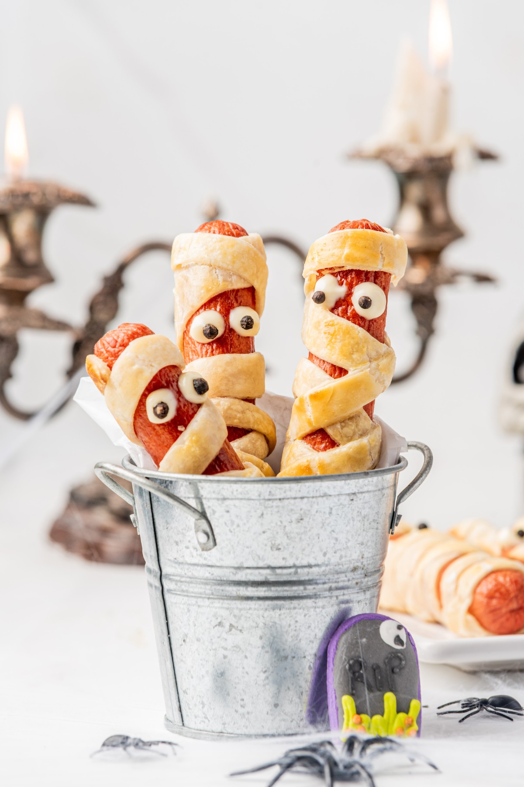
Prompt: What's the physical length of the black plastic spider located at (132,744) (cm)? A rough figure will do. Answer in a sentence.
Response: The longest side of the black plastic spider located at (132,744) is approximately 3 centimeters.

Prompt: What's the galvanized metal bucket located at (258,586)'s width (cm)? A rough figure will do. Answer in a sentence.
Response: The true width of the galvanized metal bucket located at (258,586) is 11 centimeters.

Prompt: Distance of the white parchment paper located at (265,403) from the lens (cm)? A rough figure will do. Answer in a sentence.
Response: The picture puts the white parchment paper located at (265,403) at a depth of 58 centimeters.

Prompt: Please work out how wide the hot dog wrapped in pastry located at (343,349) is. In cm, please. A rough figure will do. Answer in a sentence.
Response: From the image, the width of the hot dog wrapped in pastry located at (343,349) is estimated at 3 centimeters.

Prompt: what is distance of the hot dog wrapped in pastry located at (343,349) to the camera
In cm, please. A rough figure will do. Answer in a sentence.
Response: The camera is separated from the hot dog wrapped in pastry located at (343,349) by 52 centimeters.

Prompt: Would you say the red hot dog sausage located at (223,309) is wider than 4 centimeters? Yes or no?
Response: No

